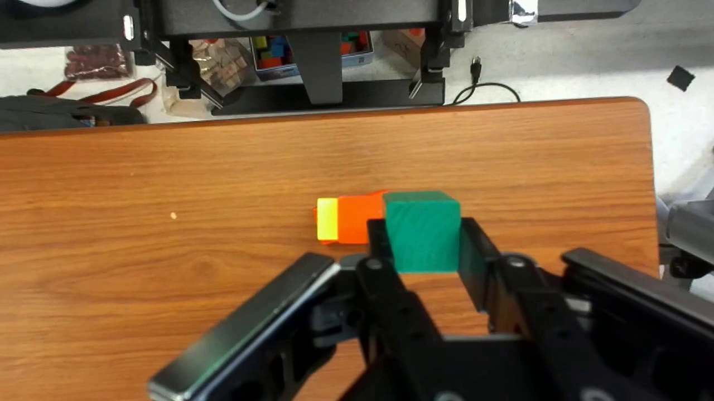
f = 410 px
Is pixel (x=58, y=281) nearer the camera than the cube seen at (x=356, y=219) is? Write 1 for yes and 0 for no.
0
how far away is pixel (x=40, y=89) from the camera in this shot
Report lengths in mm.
approximately 1090mm
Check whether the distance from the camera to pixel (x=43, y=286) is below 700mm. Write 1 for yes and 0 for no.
1
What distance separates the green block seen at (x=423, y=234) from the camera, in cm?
approximately 16.4cm
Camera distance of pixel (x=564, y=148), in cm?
approximately 35.0cm
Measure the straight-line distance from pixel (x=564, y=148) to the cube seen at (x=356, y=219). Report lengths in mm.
approximately 209mm
